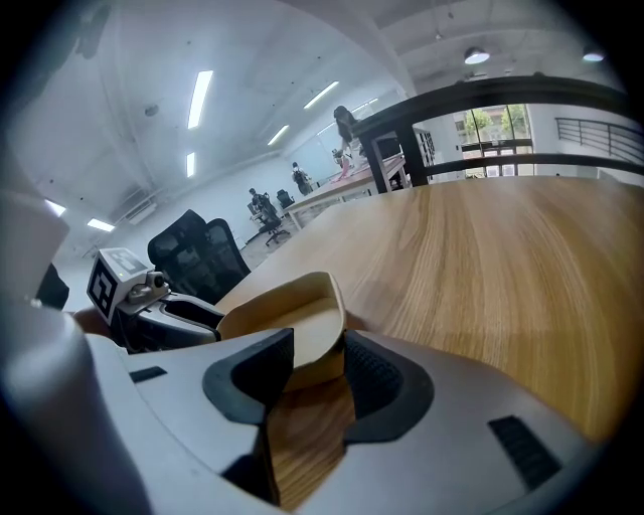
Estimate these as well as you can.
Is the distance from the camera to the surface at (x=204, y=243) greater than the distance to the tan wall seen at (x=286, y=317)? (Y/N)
Y
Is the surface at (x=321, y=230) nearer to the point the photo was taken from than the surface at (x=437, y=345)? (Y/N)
N
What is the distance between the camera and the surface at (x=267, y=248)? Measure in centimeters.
365.7 cm
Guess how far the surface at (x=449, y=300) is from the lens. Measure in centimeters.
11.9 cm
